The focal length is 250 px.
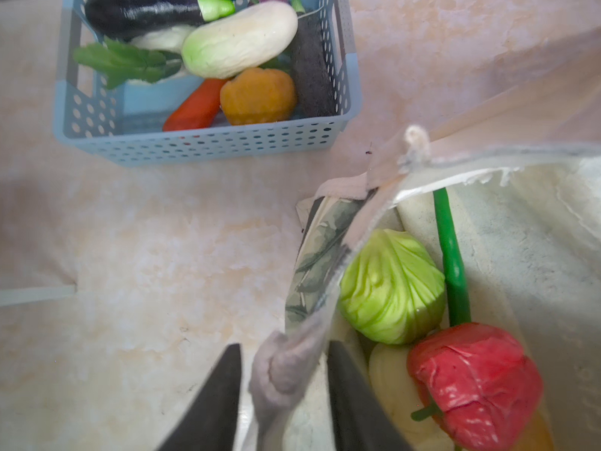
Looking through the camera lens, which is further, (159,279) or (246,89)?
(159,279)

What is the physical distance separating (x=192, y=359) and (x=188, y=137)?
225 mm

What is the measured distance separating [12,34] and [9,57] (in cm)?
3.5

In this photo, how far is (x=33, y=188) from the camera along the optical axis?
0.966 ft

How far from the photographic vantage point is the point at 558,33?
353mm

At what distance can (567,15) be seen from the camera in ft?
1.171

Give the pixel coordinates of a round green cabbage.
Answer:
(391, 286)

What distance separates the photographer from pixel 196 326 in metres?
0.284

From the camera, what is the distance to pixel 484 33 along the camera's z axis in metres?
0.349

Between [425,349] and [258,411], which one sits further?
[425,349]

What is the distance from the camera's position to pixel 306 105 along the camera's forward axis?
0.270m

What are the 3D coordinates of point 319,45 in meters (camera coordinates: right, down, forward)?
(0.020, -0.187, 0.274)

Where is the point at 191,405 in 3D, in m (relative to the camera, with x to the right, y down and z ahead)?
(-0.028, 0.043, 0.065)

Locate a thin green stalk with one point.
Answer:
(452,265)

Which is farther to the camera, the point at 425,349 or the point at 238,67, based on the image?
the point at 238,67

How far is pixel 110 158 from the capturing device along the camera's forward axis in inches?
10.51

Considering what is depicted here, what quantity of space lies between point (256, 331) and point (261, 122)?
0.220m

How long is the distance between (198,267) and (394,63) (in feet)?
1.153

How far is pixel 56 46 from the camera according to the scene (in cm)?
32.0
